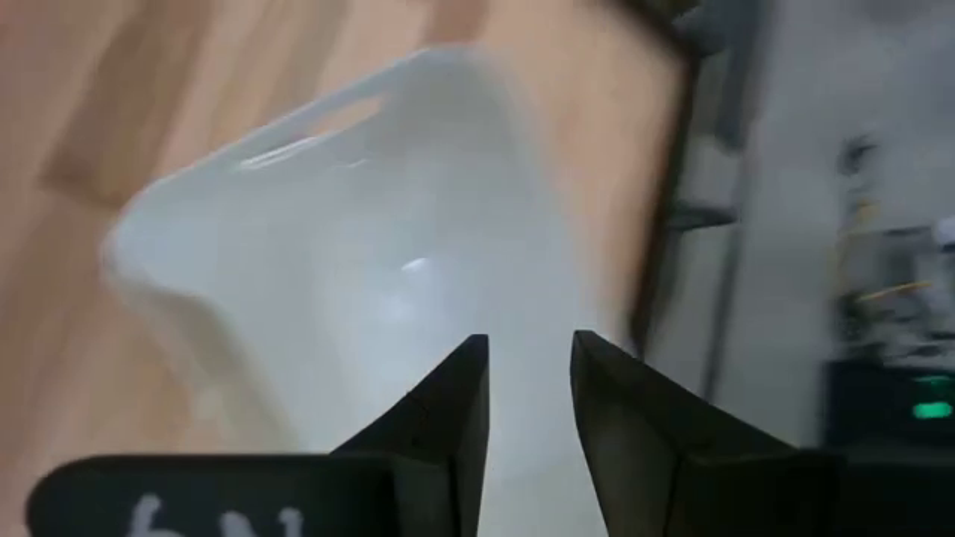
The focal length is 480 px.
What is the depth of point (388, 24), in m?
0.29
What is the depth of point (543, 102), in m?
0.35
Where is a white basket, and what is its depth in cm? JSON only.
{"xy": [320, 255], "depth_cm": 26.3}
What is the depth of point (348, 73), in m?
0.28
